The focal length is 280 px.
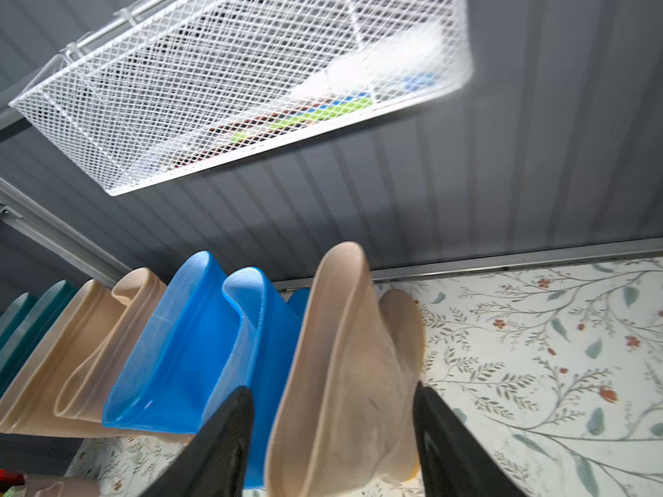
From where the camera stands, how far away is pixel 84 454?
1.837 ft

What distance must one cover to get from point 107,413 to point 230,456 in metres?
0.241

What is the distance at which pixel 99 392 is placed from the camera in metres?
0.284

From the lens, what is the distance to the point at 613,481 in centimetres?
28.7

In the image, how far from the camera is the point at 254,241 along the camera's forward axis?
0.563 meters

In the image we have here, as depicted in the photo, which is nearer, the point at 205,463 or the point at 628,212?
the point at 205,463

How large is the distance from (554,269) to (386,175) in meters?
0.299

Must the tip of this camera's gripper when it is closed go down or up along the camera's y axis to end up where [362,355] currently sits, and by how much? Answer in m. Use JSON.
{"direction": "down", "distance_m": 0.027}

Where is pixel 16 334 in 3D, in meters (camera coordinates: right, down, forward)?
(-0.419, 0.107, 0.380)

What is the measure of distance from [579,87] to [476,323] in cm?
30.3

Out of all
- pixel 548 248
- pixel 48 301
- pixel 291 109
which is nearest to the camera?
pixel 291 109

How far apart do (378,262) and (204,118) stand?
0.392 meters

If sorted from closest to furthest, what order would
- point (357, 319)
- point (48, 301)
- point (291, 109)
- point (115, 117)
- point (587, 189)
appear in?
point (357, 319)
point (291, 109)
point (115, 117)
point (587, 189)
point (48, 301)

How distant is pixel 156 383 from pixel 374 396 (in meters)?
0.188

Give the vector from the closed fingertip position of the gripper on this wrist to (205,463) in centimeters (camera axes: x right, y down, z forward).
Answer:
(-3.2, -0.1, -2.8)

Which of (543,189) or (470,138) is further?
(543,189)

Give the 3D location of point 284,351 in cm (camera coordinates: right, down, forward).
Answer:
(-4.1, 8.3, 24.5)

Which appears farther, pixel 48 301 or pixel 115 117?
pixel 48 301

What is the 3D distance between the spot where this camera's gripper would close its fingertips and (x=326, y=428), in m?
0.090

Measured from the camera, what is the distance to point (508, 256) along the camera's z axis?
47.8 centimetres

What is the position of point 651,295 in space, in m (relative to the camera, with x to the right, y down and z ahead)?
(0.426, 0.058, 0.364)

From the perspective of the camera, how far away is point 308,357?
201mm

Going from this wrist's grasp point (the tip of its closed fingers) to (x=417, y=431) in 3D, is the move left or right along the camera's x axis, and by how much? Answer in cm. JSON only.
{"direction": "right", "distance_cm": 2.4}

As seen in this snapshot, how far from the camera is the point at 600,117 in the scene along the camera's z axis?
30.3cm

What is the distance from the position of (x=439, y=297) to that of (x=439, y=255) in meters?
0.076

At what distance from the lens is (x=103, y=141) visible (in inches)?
10.78

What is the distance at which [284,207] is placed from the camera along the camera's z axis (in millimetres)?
482
